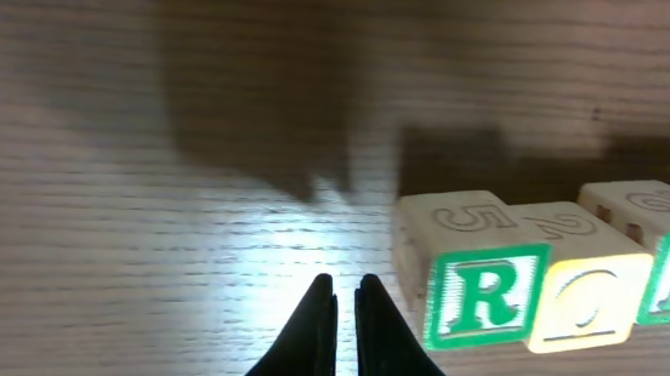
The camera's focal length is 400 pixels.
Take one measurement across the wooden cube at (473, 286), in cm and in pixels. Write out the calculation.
True span ≈ 4.1 cm
Edges: (467, 192), (477, 345)
Span in the image = √((477 − 467)² + (345 − 192)²) = 153 px
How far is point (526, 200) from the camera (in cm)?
12.4
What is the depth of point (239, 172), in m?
0.106
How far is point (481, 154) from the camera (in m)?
0.116
